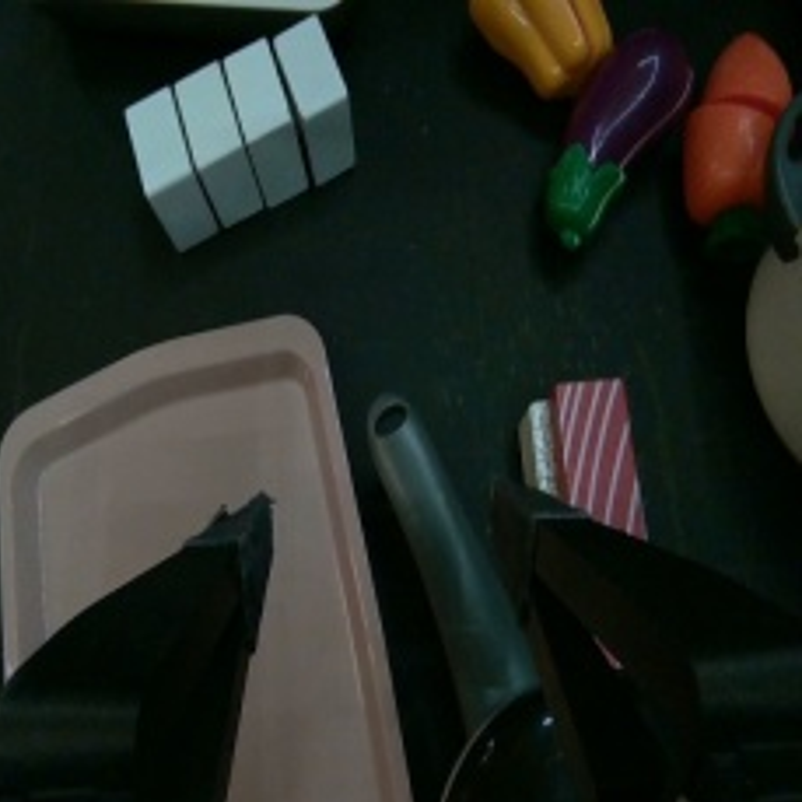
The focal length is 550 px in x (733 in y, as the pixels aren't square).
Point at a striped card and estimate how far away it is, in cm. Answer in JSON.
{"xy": [604, 439], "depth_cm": 19.9}
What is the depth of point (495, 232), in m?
0.252
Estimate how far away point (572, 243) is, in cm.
23.0
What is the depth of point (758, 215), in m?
0.215
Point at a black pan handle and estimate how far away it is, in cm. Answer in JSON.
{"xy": [436, 527], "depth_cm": 19.2}
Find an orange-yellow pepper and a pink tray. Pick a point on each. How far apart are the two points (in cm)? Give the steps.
Orange-yellow pepper: pixel (541, 33), depth ≈ 23.7 cm
Pink tray: pixel (152, 527), depth ≈ 23.9 cm
Gap in the image plane ≈ 23.4 cm
Depth gap = 23.9 − 23.7 = 0.2 cm
Distance = √(gap in the image plane² + depth gap²) = √(23.4² + 0.2²) = 23.4 cm
